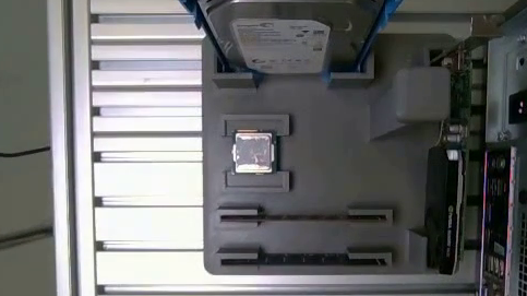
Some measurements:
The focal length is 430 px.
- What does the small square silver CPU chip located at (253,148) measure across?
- 0.033 meters
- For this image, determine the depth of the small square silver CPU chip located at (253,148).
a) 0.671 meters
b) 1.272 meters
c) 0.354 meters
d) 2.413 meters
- c
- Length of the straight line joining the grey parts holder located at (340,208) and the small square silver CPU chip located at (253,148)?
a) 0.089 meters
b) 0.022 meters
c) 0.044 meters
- a
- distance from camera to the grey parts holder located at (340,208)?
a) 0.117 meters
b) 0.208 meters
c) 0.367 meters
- c
